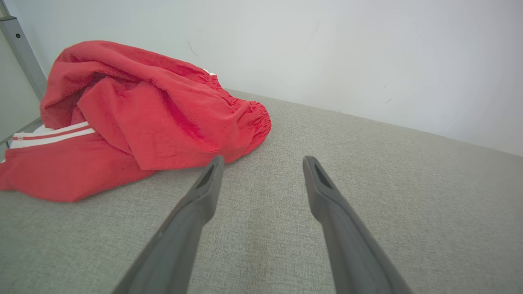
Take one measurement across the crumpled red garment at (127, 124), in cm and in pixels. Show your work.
Real size ≈ 14.6 cm
Edges: (107, 41), (141, 179)
Apparent size = √((141 − 107)² + (179 − 41)²) = 142 px
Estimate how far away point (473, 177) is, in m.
0.306
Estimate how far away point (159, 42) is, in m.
0.516
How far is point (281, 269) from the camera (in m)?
0.164
